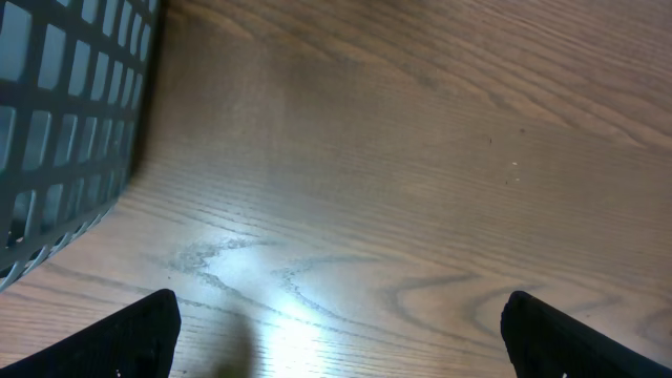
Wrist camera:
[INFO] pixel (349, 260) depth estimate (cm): 35
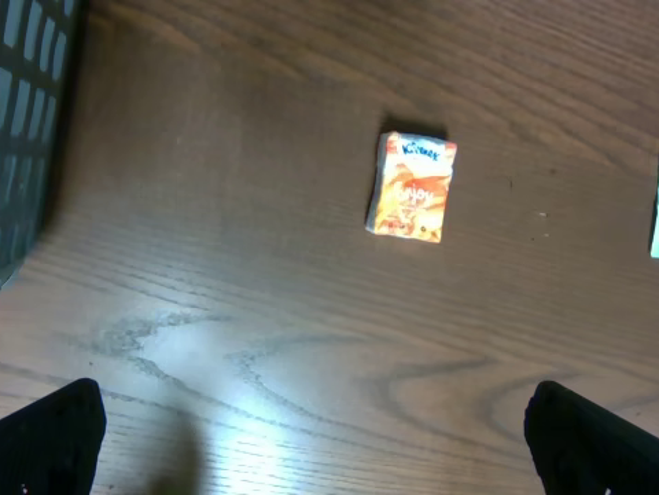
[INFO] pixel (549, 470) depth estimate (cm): 9
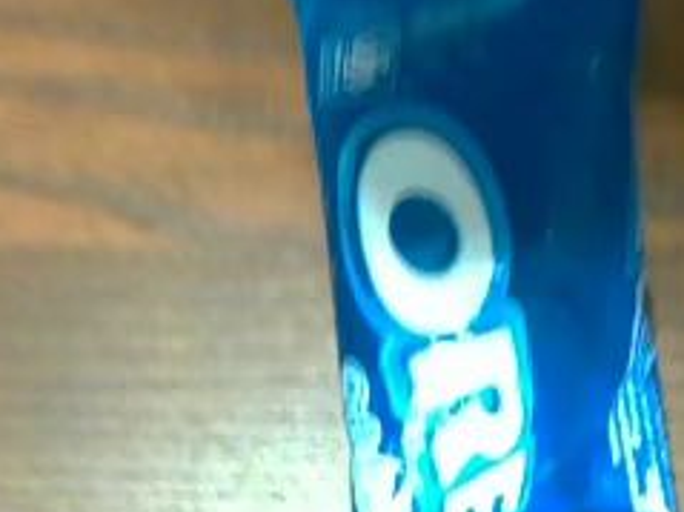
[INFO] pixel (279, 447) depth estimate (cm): 17
